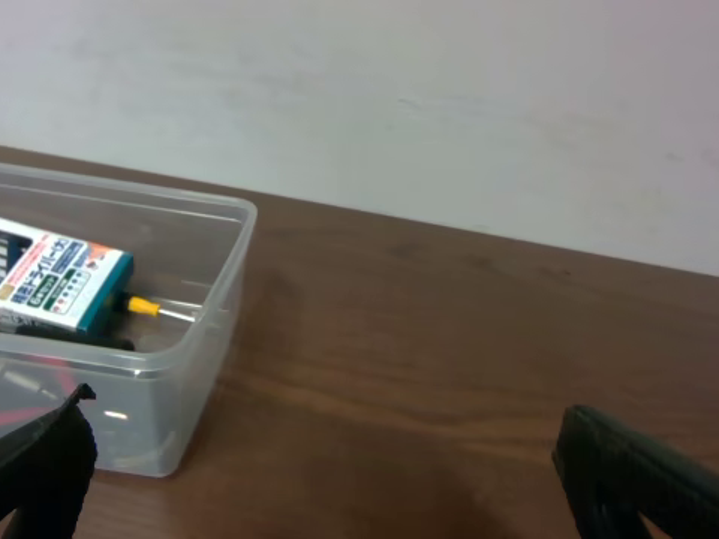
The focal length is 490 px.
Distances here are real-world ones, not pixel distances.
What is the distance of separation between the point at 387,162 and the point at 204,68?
239 millimetres

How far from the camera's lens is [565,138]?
0.56 metres

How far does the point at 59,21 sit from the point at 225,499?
57.3cm

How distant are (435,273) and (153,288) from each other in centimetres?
28.1

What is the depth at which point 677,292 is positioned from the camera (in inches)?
22.41

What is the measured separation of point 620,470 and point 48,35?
69.7 centimetres

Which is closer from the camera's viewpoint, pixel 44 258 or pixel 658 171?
pixel 44 258

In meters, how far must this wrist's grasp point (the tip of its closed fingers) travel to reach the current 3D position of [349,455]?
0.22

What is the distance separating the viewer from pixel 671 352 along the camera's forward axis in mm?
460

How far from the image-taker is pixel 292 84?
54.6 cm

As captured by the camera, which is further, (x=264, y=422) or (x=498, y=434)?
(x=498, y=434)

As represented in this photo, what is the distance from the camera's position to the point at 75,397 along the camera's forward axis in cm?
21.9

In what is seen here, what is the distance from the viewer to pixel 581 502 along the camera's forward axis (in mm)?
92

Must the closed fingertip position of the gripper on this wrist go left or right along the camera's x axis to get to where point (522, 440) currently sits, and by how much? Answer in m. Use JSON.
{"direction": "right", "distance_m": 0.116}

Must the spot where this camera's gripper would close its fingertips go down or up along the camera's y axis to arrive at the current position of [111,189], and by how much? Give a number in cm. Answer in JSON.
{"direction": "up", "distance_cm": 9.3}

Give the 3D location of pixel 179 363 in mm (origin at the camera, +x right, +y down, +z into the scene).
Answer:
(-83, 43, 217)

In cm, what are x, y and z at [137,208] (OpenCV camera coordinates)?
(-16.6, -4.5, 34.9)

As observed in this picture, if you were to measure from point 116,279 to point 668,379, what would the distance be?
1.470 feet

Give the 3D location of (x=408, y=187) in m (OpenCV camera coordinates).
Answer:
(0.058, -0.100, 0.603)

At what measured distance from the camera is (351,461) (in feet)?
0.97

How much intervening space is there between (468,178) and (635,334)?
0.24 m

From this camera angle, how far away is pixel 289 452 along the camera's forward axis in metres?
0.29

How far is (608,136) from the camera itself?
1.809ft

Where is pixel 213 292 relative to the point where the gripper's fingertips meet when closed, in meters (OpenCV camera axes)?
(-0.070, -0.022, 0.160)

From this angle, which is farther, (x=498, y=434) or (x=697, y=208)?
(x=697, y=208)

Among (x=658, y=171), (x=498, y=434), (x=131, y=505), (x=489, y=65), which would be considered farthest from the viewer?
(x=658, y=171)

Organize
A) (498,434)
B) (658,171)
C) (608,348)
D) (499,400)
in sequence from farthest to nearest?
(658,171) > (608,348) > (499,400) > (498,434)
